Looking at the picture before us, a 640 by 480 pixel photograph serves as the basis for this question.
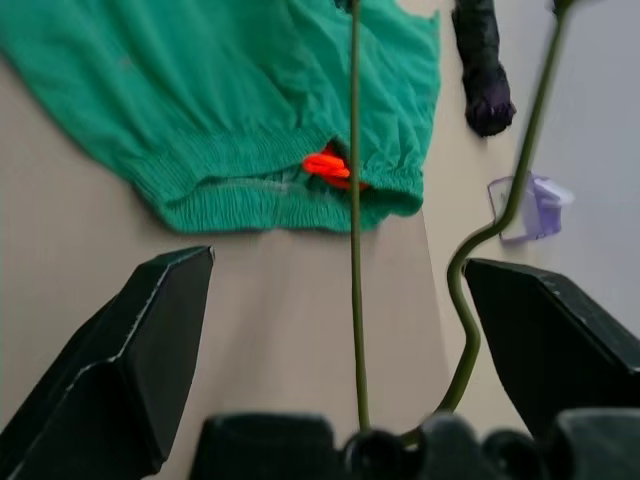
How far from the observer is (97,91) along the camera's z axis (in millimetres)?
185

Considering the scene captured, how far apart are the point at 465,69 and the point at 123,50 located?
510 millimetres

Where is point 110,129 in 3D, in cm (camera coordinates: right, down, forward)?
(-9.8, -5.1, 18.5)

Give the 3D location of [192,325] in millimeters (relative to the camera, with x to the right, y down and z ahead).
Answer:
(-27, 19, 85)

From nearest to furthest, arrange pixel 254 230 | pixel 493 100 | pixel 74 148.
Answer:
pixel 74 148 → pixel 254 230 → pixel 493 100

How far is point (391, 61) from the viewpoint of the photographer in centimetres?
40.0

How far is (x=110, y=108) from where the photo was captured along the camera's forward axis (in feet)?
0.61

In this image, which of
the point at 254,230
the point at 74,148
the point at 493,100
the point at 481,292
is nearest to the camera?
the point at 481,292

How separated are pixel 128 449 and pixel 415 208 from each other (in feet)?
0.92

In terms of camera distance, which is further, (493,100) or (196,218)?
(493,100)

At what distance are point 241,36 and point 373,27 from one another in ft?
0.59

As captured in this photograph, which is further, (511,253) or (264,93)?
(511,253)

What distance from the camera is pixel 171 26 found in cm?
21.7

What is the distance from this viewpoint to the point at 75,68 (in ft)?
0.59

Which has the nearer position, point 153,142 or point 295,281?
point 153,142

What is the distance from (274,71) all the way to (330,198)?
0.10 m

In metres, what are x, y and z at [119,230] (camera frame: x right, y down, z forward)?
(-0.094, -0.004, 0.186)

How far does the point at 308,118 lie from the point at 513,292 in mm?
219

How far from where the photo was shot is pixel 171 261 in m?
0.08

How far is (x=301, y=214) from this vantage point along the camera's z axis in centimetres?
26.3

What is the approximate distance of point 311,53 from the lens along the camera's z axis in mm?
309

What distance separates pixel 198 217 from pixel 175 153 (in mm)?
34

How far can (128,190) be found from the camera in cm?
19.3
